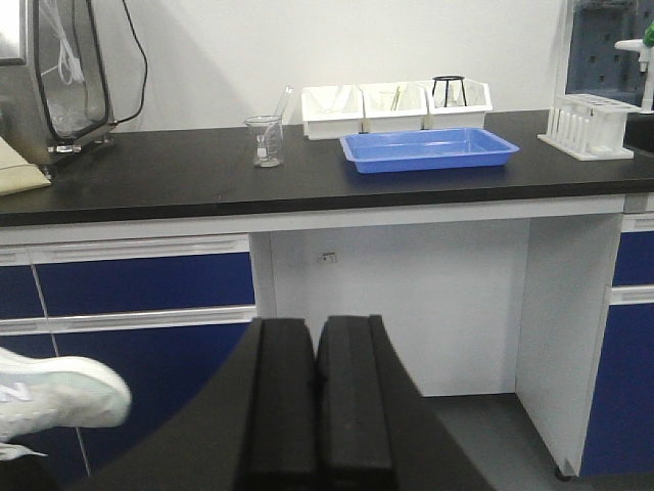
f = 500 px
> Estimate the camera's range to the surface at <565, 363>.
It's about 44.8 inches away.
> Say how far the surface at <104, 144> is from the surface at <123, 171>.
Best guess: 13.5 inches.
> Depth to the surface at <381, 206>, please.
The camera is 33.9 inches from the surface at <381, 206>.
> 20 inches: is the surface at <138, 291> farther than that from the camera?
yes
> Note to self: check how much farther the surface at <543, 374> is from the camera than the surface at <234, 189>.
By about 13.3 inches.
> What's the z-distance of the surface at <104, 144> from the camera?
Somewhere near 54.3 inches.
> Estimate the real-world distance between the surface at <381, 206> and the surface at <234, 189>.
Best guess: 10.6 inches.
